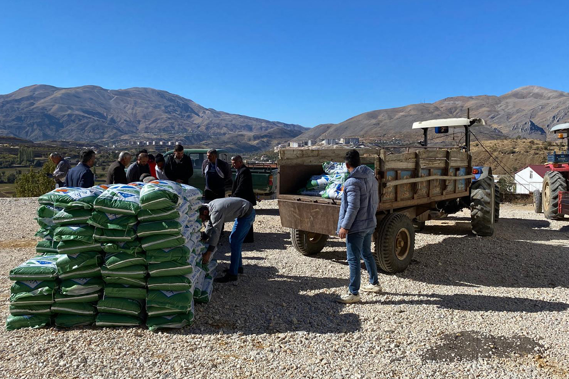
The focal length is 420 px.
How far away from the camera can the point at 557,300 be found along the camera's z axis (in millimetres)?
4981

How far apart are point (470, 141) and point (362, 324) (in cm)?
676

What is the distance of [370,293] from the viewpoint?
206 inches

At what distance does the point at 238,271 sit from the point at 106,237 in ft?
7.47

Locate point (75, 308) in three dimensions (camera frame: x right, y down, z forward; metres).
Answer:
(-2.03, 1.16, 4.06)

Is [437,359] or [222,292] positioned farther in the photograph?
[222,292]

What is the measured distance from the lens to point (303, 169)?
22.4ft

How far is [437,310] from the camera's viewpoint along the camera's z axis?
4.66 m

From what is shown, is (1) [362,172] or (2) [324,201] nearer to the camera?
(1) [362,172]

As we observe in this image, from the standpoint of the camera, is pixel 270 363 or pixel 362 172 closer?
pixel 270 363

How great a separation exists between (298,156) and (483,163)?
46.3 meters

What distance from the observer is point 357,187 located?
4.75 meters

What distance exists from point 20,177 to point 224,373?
32883mm

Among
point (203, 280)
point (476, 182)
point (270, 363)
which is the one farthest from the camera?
point (476, 182)

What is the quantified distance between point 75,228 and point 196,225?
1326mm

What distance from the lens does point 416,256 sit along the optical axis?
707cm

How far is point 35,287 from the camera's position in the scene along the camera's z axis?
407cm

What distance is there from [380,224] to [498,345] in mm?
2440

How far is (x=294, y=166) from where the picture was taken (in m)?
6.71

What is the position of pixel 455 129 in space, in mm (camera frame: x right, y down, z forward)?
(3982, -1397, 9666)

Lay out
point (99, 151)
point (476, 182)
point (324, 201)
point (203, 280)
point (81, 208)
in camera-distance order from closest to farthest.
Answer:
point (81, 208) → point (203, 280) → point (324, 201) → point (476, 182) → point (99, 151)

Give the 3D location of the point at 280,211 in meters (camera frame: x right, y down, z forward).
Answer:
(-0.07, 0.35, 6.58)

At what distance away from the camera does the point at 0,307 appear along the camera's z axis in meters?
4.72
